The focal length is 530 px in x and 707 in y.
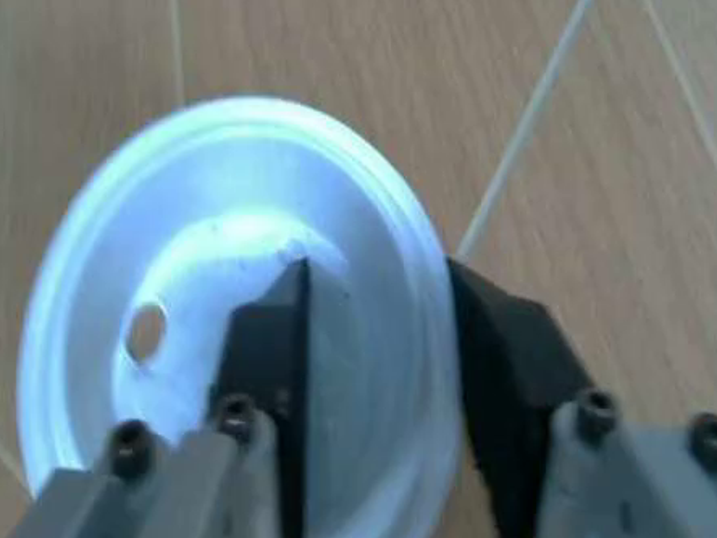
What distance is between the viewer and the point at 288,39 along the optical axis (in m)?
0.16

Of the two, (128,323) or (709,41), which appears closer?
(128,323)

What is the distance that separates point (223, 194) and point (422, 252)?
53mm

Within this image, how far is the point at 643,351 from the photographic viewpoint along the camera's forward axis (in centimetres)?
13.7

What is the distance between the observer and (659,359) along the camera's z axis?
5.37 inches

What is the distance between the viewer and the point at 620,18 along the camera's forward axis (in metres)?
0.17

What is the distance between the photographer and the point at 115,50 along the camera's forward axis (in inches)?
6.18

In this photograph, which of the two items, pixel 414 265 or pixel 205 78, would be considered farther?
pixel 205 78

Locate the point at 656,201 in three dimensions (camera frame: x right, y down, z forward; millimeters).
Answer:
(81, -14, 150)

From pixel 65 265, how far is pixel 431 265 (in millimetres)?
88

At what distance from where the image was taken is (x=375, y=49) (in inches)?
6.33

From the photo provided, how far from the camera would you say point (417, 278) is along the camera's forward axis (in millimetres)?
126

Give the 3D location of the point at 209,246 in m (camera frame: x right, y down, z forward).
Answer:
(-0.040, -0.004, 0.136)

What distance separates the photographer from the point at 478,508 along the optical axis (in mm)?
130

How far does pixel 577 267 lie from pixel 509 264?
0.059ft

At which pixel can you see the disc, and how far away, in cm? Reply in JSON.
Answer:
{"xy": [181, 311], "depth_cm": 13.3}
